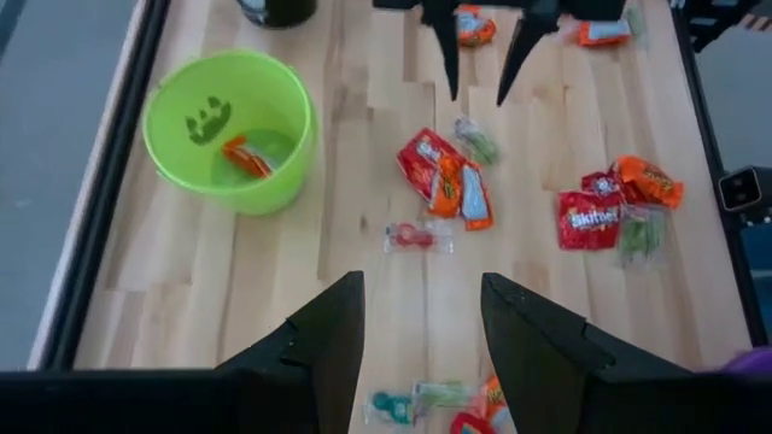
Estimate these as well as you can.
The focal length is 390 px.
If the robot's other arm moved the green bucket located at (234, 94) into line with this gripper, toward which side of the image would it move it? Answer: Right.
In the camera view, which horizontal direction from the gripper is the red packet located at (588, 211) in? Answer: Right.
To reach the red packet, which vertical direction in the picture must the green bucket located at (234, 94) travel? Answer: Down.
